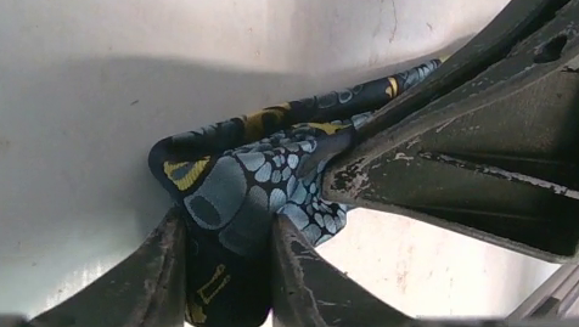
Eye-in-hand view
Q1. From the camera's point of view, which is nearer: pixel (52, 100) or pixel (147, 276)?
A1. pixel (147, 276)

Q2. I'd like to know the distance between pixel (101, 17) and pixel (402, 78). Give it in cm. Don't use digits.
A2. fifteen centimetres

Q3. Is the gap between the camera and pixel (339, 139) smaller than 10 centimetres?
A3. no

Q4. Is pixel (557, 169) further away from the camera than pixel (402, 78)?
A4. no

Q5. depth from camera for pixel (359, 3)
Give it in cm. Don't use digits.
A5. twenty-one centimetres

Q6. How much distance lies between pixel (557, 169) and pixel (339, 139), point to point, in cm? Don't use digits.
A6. six centimetres

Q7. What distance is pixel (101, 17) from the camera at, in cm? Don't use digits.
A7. thirteen centimetres

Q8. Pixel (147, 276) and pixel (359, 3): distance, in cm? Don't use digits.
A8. sixteen centimetres

